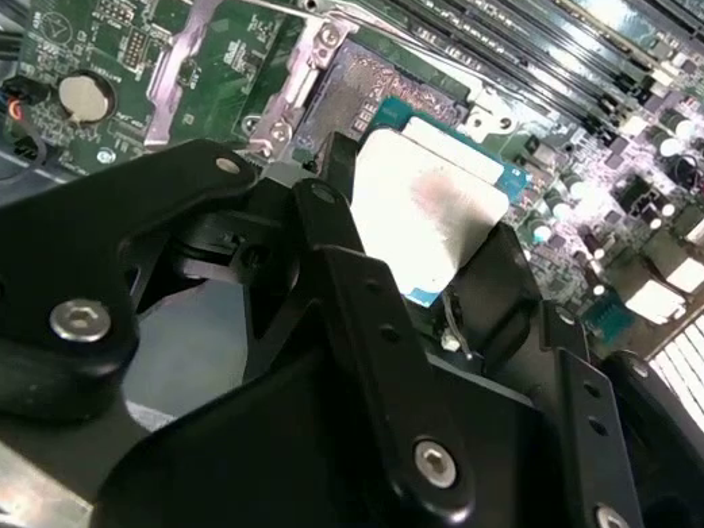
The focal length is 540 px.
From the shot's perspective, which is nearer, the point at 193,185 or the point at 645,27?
the point at 193,185

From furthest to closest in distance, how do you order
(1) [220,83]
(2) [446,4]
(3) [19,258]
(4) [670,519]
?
(1) [220,83] > (2) [446,4] > (4) [670,519] > (3) [19,258]

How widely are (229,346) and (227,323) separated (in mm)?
13

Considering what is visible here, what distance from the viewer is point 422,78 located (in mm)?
216

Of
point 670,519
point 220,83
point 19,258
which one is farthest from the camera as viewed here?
point 220,83

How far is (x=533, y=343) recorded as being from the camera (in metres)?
0.12

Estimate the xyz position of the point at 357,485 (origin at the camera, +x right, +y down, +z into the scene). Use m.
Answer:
(0.001, 0.027, 0.067)

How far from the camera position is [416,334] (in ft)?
0.28

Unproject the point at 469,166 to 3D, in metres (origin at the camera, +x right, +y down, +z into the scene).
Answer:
(0.032, -0.027, 0.144)

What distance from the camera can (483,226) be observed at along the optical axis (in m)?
0.15

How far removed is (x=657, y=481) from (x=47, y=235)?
0.11m

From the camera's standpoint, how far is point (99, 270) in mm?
72

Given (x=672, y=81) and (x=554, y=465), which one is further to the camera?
(x=672, y=81)

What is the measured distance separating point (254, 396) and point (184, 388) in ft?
0.46

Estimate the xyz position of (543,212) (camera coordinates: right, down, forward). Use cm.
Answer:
(9.2, -2.5, 25.1)

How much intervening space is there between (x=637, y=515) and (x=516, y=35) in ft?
0.60

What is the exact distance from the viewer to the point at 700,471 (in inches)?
3.62

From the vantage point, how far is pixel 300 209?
0.11 m

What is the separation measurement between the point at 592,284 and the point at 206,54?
209mm

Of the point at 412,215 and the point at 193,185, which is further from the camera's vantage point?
the point at 412,215

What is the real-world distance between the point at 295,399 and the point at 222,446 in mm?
13

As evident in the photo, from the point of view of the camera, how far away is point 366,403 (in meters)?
0.07

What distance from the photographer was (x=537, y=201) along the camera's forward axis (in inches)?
9.75
